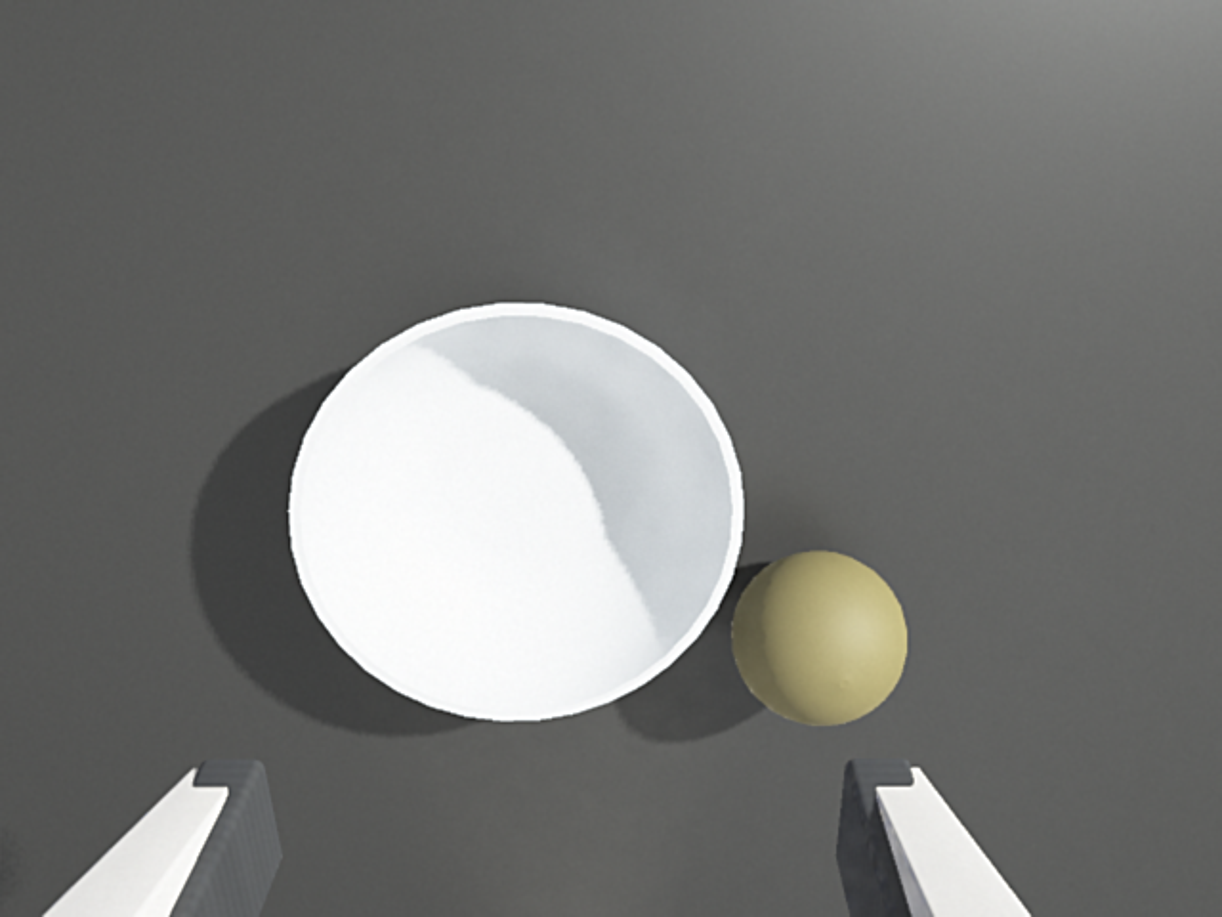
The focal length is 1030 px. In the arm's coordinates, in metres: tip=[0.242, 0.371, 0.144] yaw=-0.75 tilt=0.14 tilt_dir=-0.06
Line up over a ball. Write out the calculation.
Ball: at (820, 639)
Spot straight below the gripper: (527, 377)
Error right in the picture ≈ 0.086 m
Error up in the picture ≈ -0.072 m
Picture right, in the arm's axes = (cos(yaw), sin(yaw)) = (cos(-0.75), sin(-0.75)) = (0.732, -0.682)
Picture up, in the arm's axes = (-sin(yaw), cos(yaw)) = (0.682, 0.732)
Move = error right × picture right + error up × picture up = 0.086 × (0.732, -0.682) + (-0.072) × (0.682, 0.732) = (0.014, -0.111) m
Target = tip + move = (0.242, 0.371) + (0.014, -0.111) = (0.256, 0.260) m
Distance to move = √(0.014² + (-0.111)²) = 0.112 m
Lined up to begin with (within 0.02 m)? 0.112 ≥ 0.02, so no
